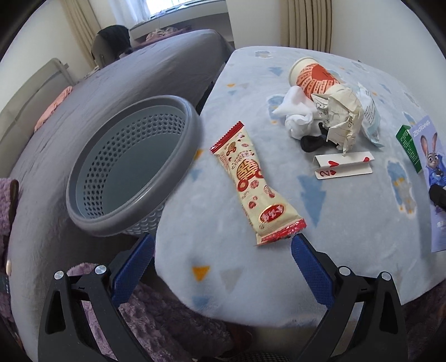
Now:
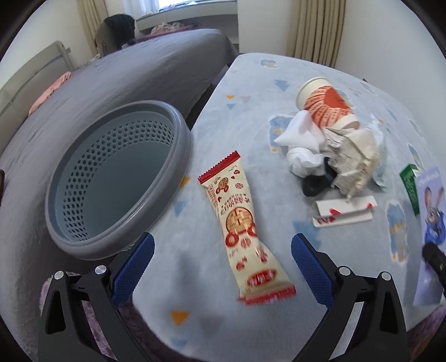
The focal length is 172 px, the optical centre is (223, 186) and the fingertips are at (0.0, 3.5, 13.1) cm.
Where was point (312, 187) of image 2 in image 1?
[309, 145]
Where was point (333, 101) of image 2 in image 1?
[321, 75]
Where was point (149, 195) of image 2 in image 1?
[166, 167]
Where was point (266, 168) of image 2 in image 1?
[268, 136]
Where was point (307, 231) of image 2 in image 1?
[311, 184]
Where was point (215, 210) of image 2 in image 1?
[228, 170]
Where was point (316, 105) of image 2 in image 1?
[306, 80]
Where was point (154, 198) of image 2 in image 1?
[171, 170]
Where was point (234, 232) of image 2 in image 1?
[244, 178]
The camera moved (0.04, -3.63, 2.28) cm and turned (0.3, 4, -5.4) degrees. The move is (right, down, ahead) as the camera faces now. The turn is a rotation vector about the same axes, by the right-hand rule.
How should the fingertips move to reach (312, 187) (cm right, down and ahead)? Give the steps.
In image 1: (309, 145)
Lens distortion: too large to triangulate
Depth ≈ 14.4 cm
Right of the camera ≈ 8.2 cm
Down from the camera ≈ 0.1 cm
From the fingertips = (right, down, depth) − fingertips = (8.2, 0.1, 14.4) − (0.0, 3.5, 13.1) = (8.2, -3.4, 1.3) cm
Between the fingers? no
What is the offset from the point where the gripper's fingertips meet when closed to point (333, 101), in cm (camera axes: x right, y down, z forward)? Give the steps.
In image 1: (321, 75)
Lens distortion: too large to triangulate
Depth ≈ 16.4 cm
Right of the camera ≈ 14.0 cm
Down from the camera ≈ -10.8 cm
From the fingertips = (right, down, depth) − fingertips = (14.0, -10.8, 16.4) − (0.0, 3.5, 13.1) = (14.0, -14.3, 3.3) cm
Between the fingers? no
